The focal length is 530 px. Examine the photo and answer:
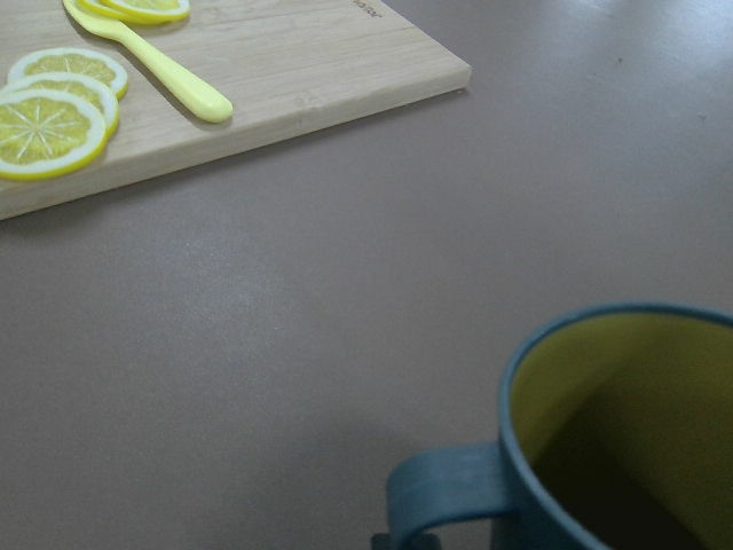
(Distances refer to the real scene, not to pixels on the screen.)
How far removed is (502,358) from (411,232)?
0.084 m

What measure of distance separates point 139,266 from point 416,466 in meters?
0.168

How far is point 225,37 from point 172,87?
0.080 meters

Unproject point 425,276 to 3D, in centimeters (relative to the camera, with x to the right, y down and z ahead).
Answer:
(2.9, -0.1, 26.9)

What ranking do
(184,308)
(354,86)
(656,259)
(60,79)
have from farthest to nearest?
1. (354,86)
2. (656,259)
3. (60,79)
4. (184,308)

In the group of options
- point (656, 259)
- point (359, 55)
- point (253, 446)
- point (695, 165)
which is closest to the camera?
point (253, 446)

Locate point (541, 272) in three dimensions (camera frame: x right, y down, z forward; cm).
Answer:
(9.4, -0.3, 28.8)

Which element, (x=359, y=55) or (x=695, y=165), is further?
(x=695, y=165)

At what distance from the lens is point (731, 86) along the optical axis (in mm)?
513

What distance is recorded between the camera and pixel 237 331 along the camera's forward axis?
22.6 centimetres

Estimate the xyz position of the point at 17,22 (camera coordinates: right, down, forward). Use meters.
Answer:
(-0.207, -0.152, 0.313)

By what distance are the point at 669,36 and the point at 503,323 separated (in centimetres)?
49.5

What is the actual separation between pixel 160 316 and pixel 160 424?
0.048 meters

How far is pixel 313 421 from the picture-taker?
20.7cm

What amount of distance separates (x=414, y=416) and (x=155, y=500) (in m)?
0.099

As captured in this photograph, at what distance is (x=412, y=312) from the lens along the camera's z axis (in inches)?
9.92

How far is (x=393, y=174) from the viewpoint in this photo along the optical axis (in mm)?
317

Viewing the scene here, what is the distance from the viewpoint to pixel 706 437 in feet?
0.488

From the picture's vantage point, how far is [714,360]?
0.456ft

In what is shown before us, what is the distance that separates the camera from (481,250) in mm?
290

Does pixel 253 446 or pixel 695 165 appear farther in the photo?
pixel 695 165

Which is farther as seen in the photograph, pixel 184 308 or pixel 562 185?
pixel 562 185

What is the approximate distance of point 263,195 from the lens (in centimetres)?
28.3
